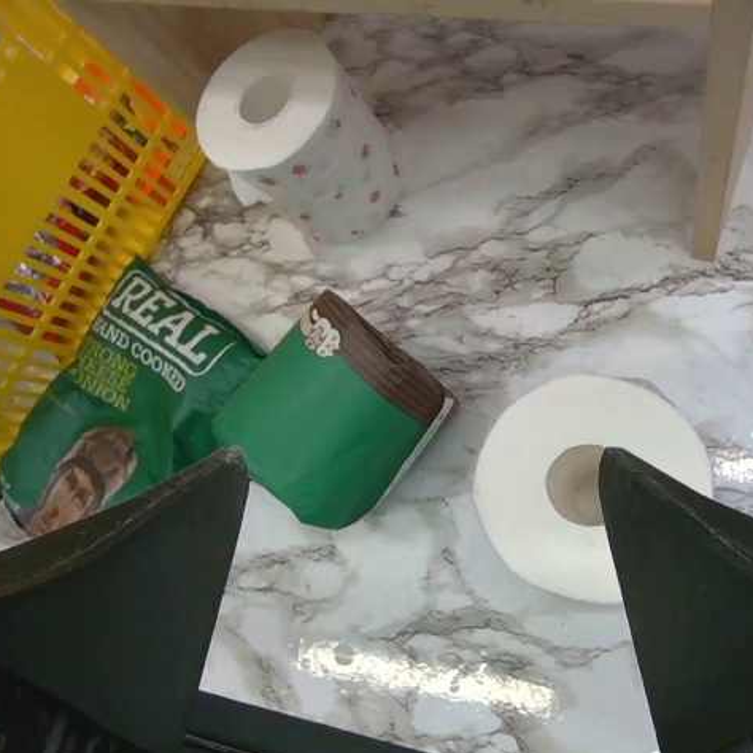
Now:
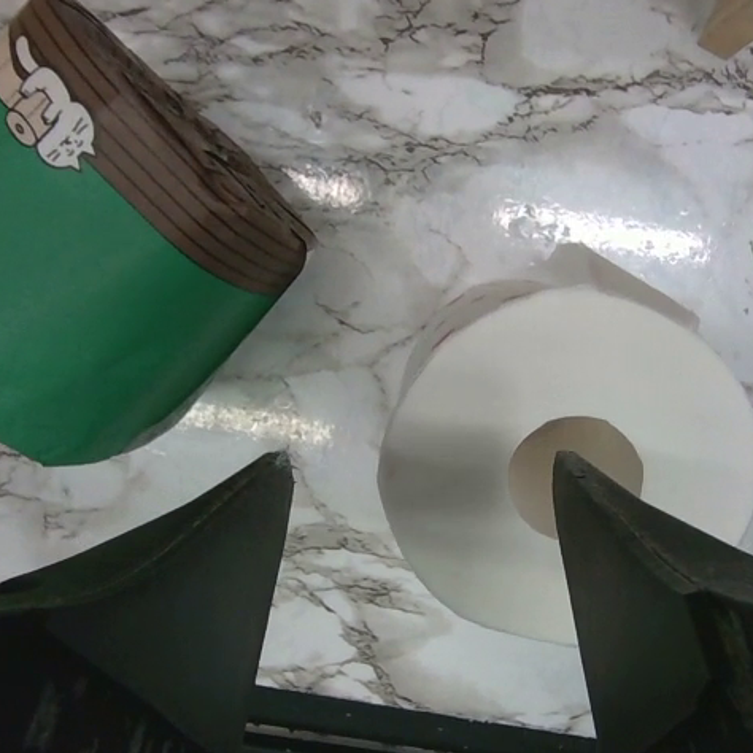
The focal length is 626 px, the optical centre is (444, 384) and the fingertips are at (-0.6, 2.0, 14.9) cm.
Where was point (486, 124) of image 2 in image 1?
[561, 326]
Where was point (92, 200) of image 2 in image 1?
[337, 370]
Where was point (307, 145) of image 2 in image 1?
[455, 354]
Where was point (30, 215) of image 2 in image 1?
[310, 380]
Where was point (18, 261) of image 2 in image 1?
[302, 403]
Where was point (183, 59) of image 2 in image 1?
[389, 321]
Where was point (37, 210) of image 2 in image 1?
[313, 378]
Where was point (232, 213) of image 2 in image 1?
[400, 368]
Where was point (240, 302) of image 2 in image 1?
[408, 424]
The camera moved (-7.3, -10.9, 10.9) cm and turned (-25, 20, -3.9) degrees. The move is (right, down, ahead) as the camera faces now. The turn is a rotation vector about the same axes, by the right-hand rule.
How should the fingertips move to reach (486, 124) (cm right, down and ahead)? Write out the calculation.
Match in image 1: (561, 326)
Lens distortion: small
Without the rotation = (561, 326) rotated by (25, -20, 3.9) degrees = (352, 19)
Shift in x = 352 - 486 = -134 px
Pixels from centre = 352 - 444 = -92 px
Depth = (focal length * move right - pixels from centre * move ahead) / shift = (626 * (-7.3) - (-92) * 10.9) / (-134) = (-4569.8 - (-1002.8)) / (-134) = -3567 / (-134) = 26.6 cm
Right of the camera = (x - centre x) * depth / focal length = (486 - 444) * 26.6 / 626 = 1.8 cm
Down from the camera = (y - centre y) * depth / focal length = (124 - 384) * 26.6 / 626 = -11.0 cm
From the fingertips = (right, down, depth) - fingertips = (1.8, -11.0, 26.6) - (-0.6, 2.0, 14.9) = (2.4, -13.0, 11.7) cm
Would closing now pinch that exact spot? no
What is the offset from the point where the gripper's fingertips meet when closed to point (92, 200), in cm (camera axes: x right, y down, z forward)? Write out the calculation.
Match in image 1: (337, 370)
Lens distortion: small
Without the rotation = (337, 370) rotated by (25, -20, 3.9) degrees = (64, 28)
Shift in y = 28 - 200 = -172 px
Pixels from centre = 28 - 384 = -356 px
Depth = (focal length * move down - pixels from centre * move ahead) / shift = (626 * (-10.9) - (-356) * 10.9) / (-172) = (-6823.4 - (-3880.4)) / (-172) = -2943 / (-172) = 17.1 cm
Right of the camera = (x - centre x) * depth / focal length = (92 - 444) * 17.1 / 626 = -9.6 cm
Down from the camera = (y - centre y) * depth / focal length = (200 - 384) * 17.1 / 626 = -5.0 cm
From the fingertips = (right, down, depth) - fingertips = (-9.6, -5.0, 17.1) - (-0.6, 2.0, 14.9) = (-9.0, -7.0, 2.2) cm
Would closing now pinch that exact spot? no
